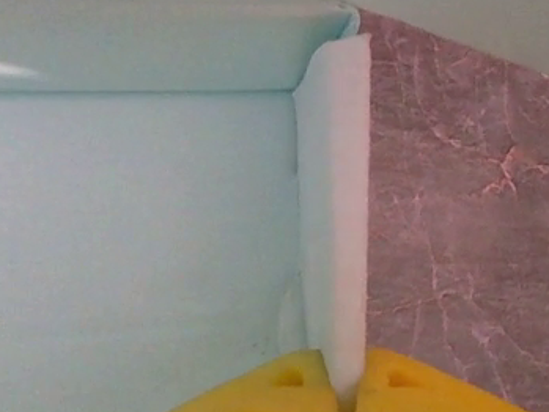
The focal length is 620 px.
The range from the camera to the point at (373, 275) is 12.8 cm.
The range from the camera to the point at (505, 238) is 13.3 cm.
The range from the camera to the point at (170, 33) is 11.4 cm.
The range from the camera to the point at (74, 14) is 11.4 cm.
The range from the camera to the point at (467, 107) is 13.4 cm.
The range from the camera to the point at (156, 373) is 12.2 cm.
